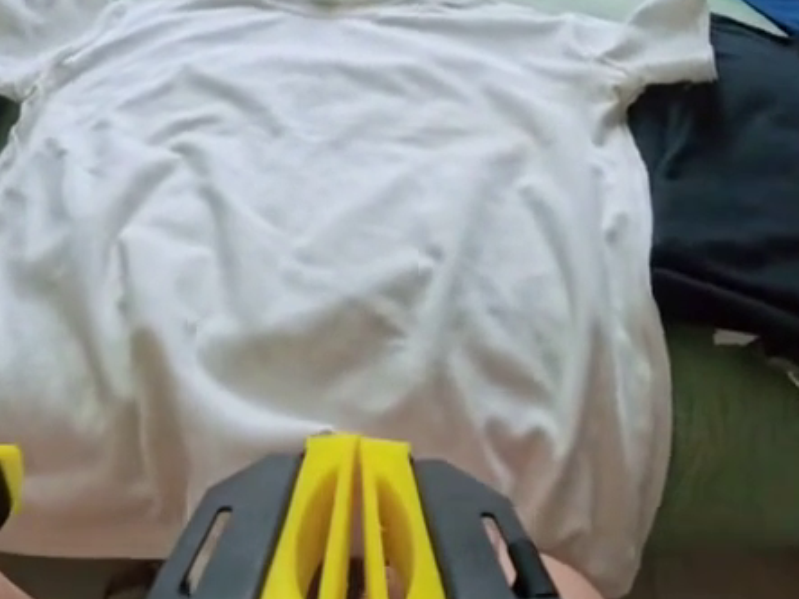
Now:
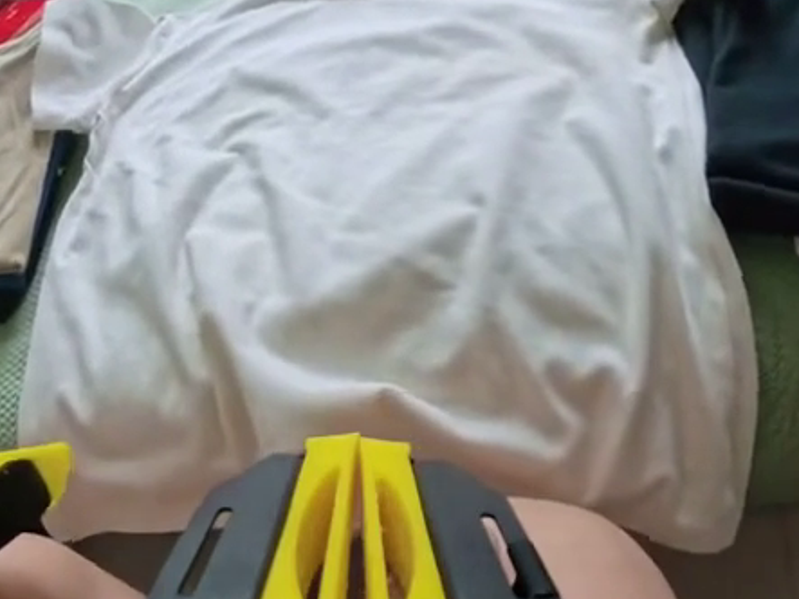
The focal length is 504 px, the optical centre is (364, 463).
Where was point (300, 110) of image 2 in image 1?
[252, 122]
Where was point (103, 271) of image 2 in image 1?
[19, 258]
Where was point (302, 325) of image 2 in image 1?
[247, 353]
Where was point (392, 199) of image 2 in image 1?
[348, 236]
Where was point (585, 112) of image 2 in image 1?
[539, 182]
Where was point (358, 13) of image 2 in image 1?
[322, 35]
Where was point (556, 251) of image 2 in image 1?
[505, 314]
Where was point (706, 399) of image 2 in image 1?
[624, 464]
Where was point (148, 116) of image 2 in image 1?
[88, 96]
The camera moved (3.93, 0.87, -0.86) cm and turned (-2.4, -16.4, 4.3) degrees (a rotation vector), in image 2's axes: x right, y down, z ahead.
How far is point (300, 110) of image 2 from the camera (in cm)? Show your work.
Match in image 1: (252, 122)
Lens distortion: too large to triangulate
Estimated depth ≈ 31.6 cm
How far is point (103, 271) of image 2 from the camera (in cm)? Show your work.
Match in image 1: (19, 258)
Lens distortion: too large to triangulate
Estimated depth ≈ 31.0 cm
